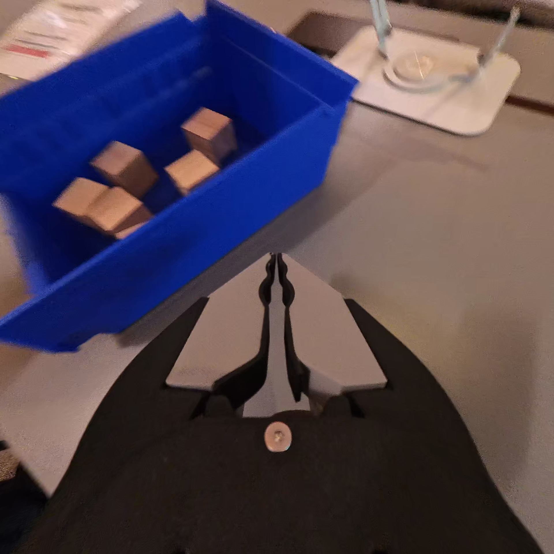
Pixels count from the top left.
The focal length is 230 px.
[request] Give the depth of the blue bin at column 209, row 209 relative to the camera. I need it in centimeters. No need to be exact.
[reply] 17 cm
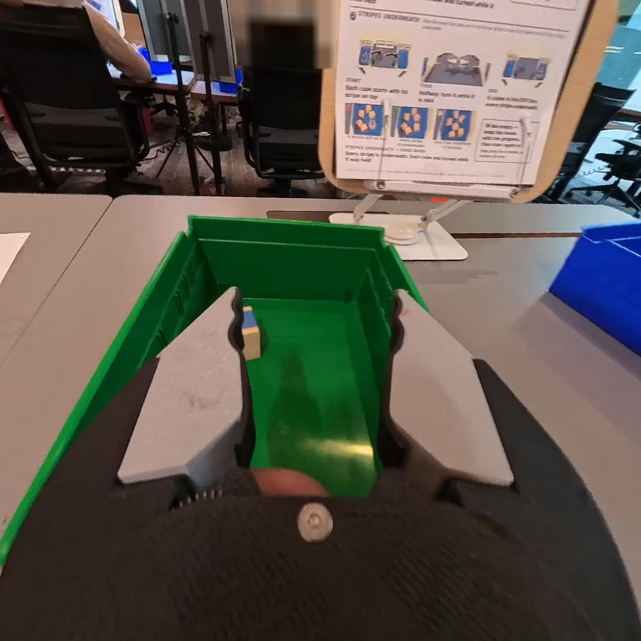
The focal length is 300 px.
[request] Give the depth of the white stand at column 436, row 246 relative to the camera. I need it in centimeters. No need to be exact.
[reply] 52 cm
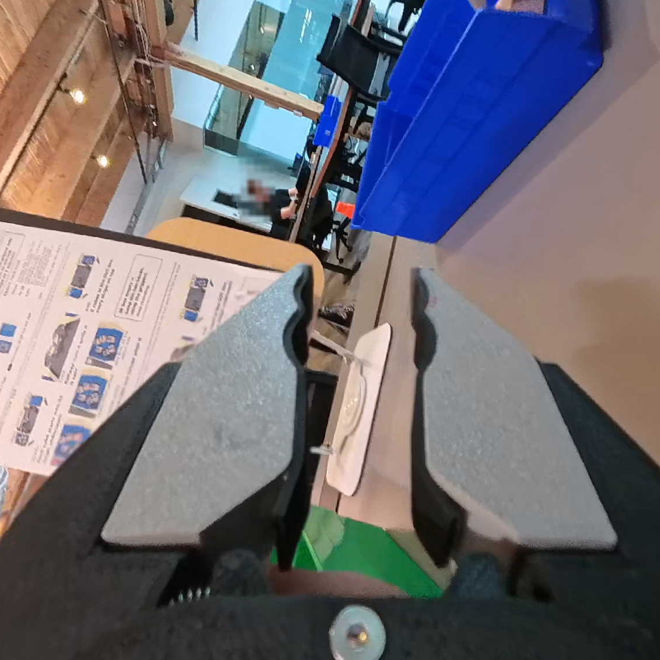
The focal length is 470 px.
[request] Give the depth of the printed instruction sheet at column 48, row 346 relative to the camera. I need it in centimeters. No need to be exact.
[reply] 58 cm
